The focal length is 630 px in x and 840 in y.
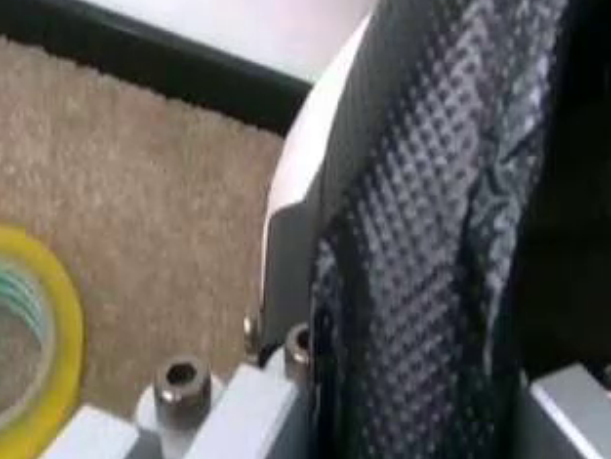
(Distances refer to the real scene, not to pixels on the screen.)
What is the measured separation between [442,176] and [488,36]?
0.047 feet

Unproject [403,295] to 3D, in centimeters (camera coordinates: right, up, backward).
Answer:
(1.3, -0.6, -8.1)

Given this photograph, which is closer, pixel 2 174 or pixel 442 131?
pixel 442 131

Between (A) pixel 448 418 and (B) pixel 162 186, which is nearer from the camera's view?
(A) pixel 448 418

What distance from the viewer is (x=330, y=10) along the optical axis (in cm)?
48.7

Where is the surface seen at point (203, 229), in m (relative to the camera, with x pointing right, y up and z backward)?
(-0.080, 0.000, -0.508)

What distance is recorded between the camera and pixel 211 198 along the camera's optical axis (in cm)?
52.1

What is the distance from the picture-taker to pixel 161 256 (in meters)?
0.486

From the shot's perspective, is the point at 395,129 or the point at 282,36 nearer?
the point at 395,129

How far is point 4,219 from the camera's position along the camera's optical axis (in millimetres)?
452

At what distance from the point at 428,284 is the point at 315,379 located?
0.022m

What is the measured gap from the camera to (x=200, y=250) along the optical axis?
0.500 m

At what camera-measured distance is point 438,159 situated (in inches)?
3.08

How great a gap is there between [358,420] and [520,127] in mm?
35

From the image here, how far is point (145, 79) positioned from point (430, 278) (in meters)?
0.487

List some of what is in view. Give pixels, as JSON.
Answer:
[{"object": "trash bin", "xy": [303, 159]}]

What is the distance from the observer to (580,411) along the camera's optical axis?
80 mm

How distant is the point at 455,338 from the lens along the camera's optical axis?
80mm
